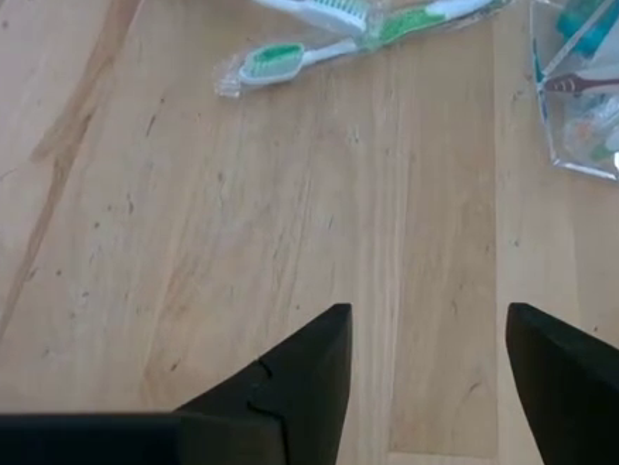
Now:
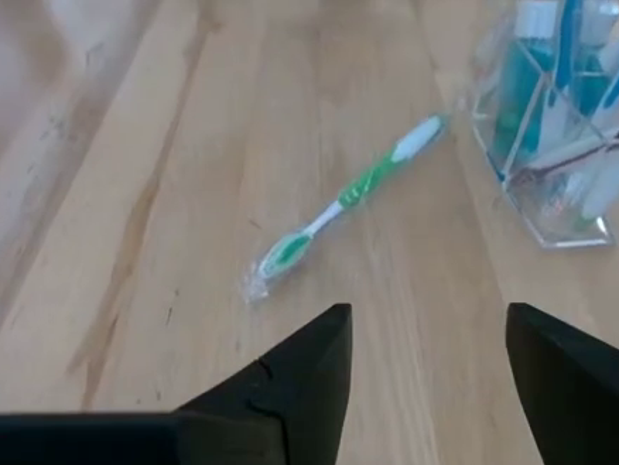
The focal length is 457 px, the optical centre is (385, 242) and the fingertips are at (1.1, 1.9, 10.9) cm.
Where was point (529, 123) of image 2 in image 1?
[594, 24]
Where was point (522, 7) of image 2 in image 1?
out of view
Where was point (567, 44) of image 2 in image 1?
out of view
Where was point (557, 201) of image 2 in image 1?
[586, 121]
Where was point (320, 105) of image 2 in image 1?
out of view
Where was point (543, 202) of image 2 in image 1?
[571, 117]
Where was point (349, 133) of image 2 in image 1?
out of view
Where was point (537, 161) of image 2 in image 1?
[586, 71]
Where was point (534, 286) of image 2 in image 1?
[530, 198]
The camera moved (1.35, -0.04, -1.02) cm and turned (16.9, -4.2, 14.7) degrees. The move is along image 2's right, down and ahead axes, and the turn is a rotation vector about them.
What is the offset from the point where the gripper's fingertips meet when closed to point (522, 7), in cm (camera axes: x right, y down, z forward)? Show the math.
Same point in image 1: out of view, so can't triangulate
Depth by eye ~ 26.1 cm
Right of the camera = (x - centre x) * depth / focal length = (522 - 385) * 26.1 / 457 = 7.8 cm
Down from the camera = (y - centre y) * depth / focal length = (7 - 242) * 26.1 / 457 = -13.4 cm
Offset = (right, down, depth) - fingertips = (7.8, -13.4, 26.1) - (1.1, 1.9, 10.9) = (6.7, -15.3, 15.2) cm
Between the fingers? no
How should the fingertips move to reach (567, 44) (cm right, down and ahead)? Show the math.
Same point in image 1: out of view, so can't triangulate
Depth by eye ~ 25.0 cm
Right of the camera ~ 10.1 cm
Down from the camera ~ -10.9 cm
Offset = (right, down, depth) - fingertips = (10.1, -10.9, 25.0) - (1.1, 1.9, 10.9) = (9.0, -12.8, 14.1) cm
Between the fingers? no
